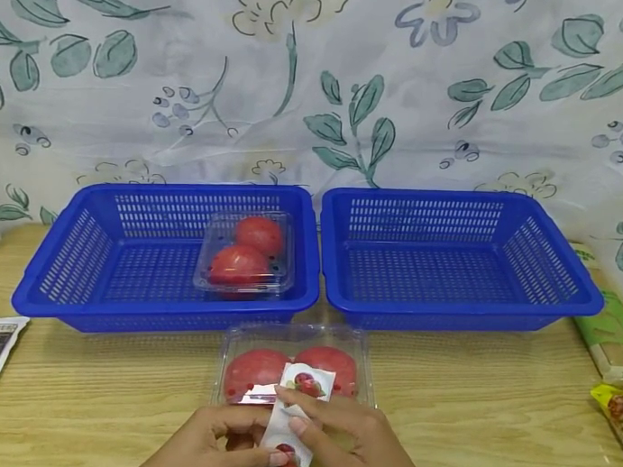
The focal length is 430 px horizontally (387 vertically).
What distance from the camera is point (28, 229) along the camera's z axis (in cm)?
72.7

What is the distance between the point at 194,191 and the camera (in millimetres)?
662

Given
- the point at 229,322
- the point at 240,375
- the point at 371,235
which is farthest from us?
the point at 371,235

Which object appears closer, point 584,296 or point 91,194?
point 584,296

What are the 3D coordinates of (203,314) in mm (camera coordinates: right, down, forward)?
(-126, 105, 499)

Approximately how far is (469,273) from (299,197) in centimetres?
30.4

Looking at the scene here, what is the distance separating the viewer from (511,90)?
21.99 inches

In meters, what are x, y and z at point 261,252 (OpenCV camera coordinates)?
(-0.070, 0.030, 0.595)

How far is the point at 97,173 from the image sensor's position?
652 mm

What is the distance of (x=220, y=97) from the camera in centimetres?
56.8

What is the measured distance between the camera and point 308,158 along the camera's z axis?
650 millimetres

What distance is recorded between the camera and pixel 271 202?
682 millimetres

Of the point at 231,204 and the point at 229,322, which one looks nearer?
the point at 229,322

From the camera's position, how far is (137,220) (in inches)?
27.07

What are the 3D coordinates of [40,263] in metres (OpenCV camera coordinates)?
(-0.329, 0.041, 0.529)

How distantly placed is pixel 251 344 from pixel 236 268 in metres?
0.11

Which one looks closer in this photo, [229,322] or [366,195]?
[229,322]

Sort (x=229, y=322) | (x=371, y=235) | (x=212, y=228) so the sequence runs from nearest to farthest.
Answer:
(x=229, y=322) → (x=212, y=228) → (x=371, y=235)

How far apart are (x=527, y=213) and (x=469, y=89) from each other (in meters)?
0.24

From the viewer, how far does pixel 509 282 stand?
66.1cm

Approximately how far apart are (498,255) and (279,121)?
42.4cm

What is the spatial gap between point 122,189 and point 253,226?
20.9 cm

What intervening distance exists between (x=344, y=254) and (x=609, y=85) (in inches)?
17.04
